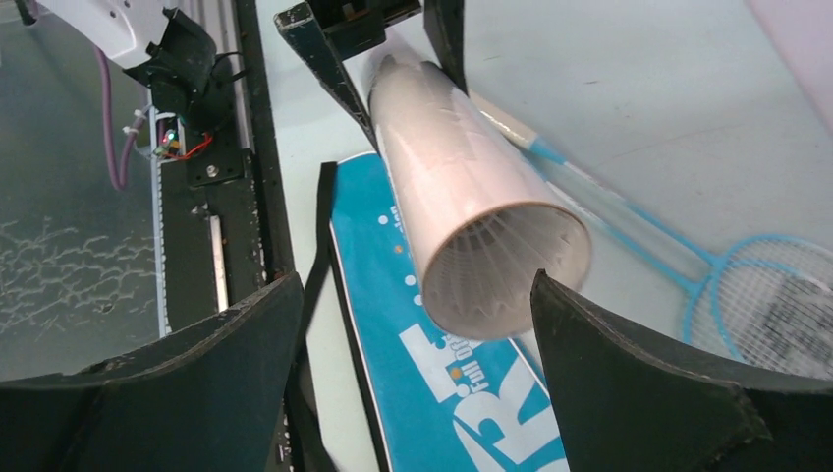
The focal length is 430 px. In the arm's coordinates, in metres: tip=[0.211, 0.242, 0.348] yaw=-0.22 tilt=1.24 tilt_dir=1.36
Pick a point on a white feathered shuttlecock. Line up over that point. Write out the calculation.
White feathered shuttlecock: pixel (501, 271)
Spot straight below the gripper: (415, 284)
Error right in the image ≈ 0.036 m
Error up in the image ≈ 0.013 m
Image right, in the arm's axes = (cos(yaw), sin(yaw)) = (cos(-0.22), sin(-0.22)) = (0.976, -0.218)
Image up, in the arm's axes = (-sin(yaw), cos(yaw)) = (0.218, 0.976)
Move = error right * image right + error up * image up = 0.036 * (0.976, -0.218) + 0.013 * (0.218, 0.976) = (0.038, 0.005) m
Target = tip + move = (0.211, 0.242) + (0.038, 0.005) = (0.249, 0.247) m
Distance to move = sqrt(0.038^2 + 0.005^2) = 0.038 m
Lined up to begin with (within 0.02 m)? 0.038 >= 0.02, so no
